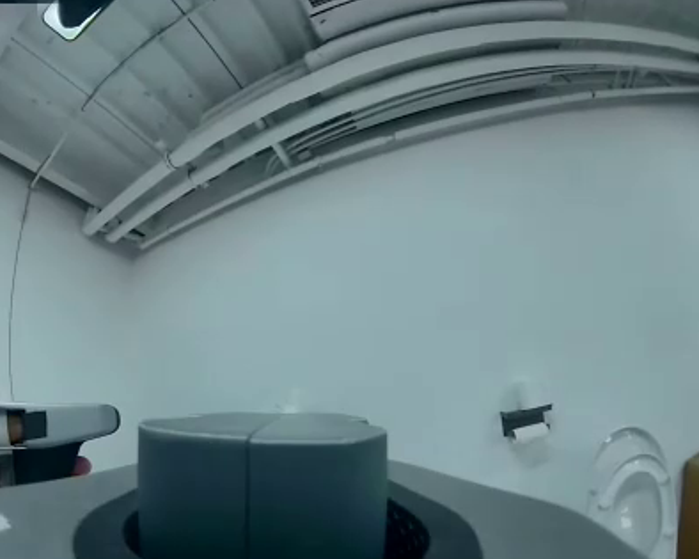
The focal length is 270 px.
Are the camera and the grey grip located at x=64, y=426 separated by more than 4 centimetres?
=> yes
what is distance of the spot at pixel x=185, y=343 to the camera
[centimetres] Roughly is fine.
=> approx. 135 centimetres
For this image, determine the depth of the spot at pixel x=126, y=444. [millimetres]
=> approx. 1151 millimetres
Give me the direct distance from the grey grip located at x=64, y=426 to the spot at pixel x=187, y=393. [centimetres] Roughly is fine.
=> approx. 143 centimetres
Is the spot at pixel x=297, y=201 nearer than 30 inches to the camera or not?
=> no
